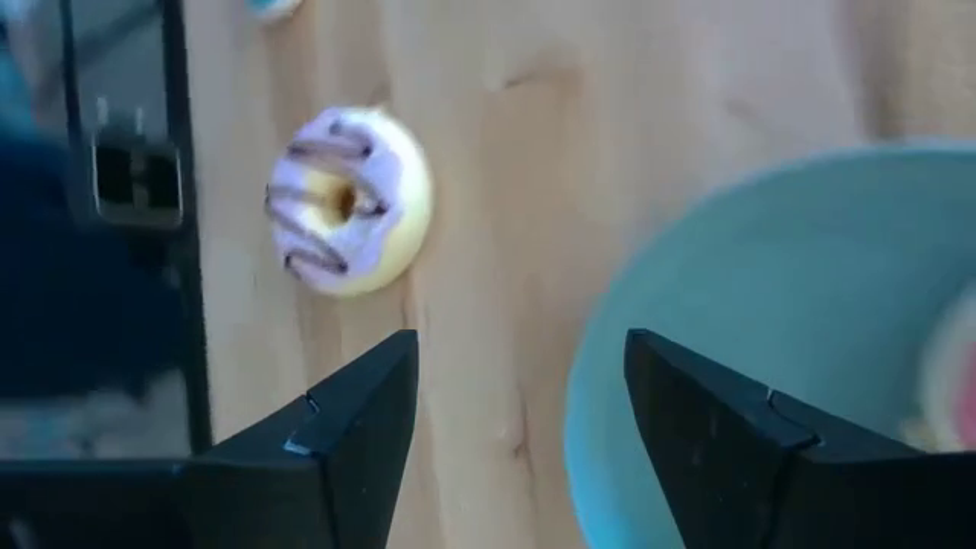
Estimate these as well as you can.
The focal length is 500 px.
Is 0.08 m more than the distance from the fingertips to the white-purple donut at (349, 199)?
A: No
B: Yes
A: No
